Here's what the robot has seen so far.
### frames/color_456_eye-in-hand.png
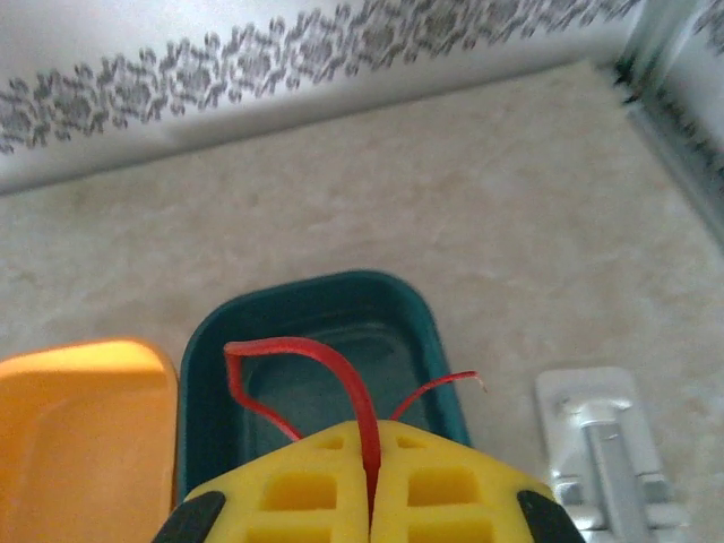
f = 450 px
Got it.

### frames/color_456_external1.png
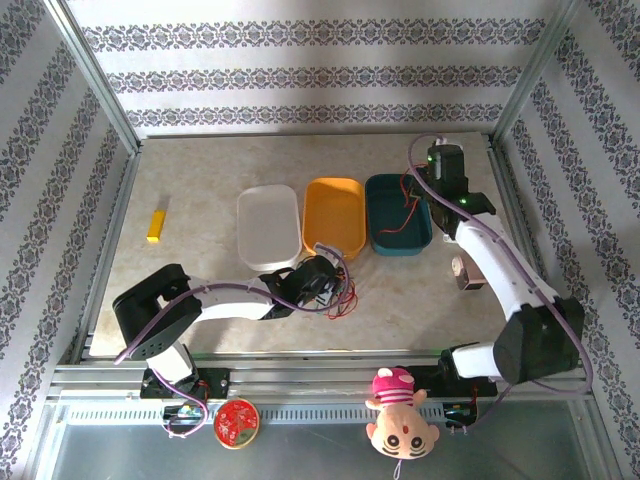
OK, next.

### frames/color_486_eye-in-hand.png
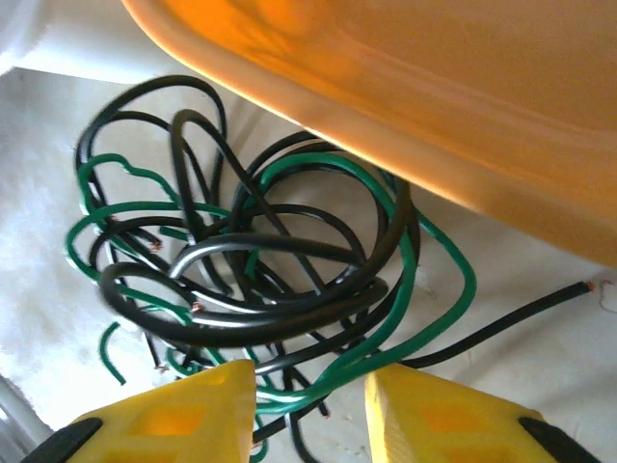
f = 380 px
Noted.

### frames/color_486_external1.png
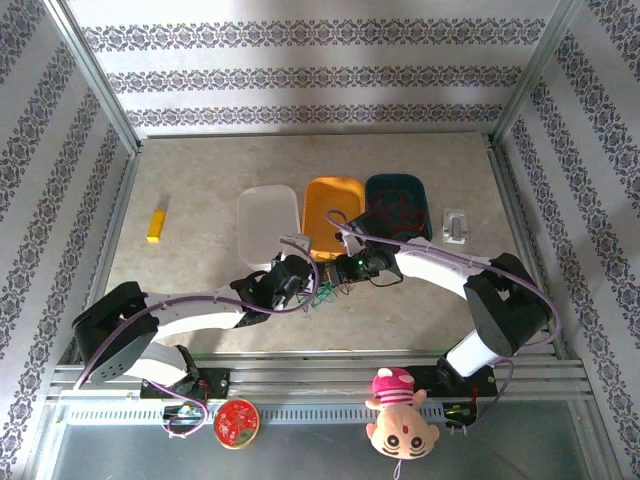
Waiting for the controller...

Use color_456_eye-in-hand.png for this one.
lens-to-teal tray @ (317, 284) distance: 30 centimetres.
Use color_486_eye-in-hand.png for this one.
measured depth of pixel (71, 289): 21 centimetres.
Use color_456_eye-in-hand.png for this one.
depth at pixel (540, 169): 41 centimetres.
